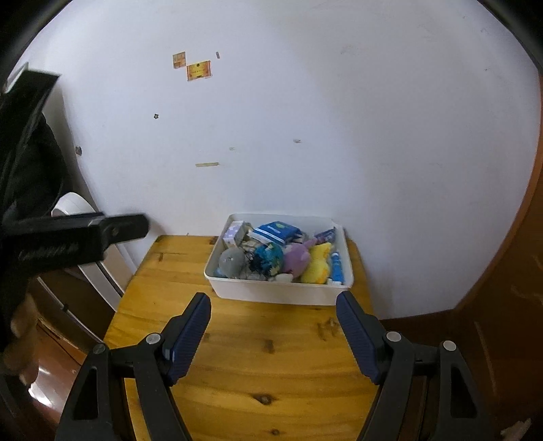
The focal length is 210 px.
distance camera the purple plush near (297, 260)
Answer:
Roughly 14.9 inches
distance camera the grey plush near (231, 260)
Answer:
Roughly 15.3 inches
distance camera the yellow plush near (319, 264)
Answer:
Roughly 15.1 inches
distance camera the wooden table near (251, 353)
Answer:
Roughly 12.6 inches
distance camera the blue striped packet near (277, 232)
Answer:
Roughly 16.6 inches
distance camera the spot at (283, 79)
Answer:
Roughly 12.3 inches
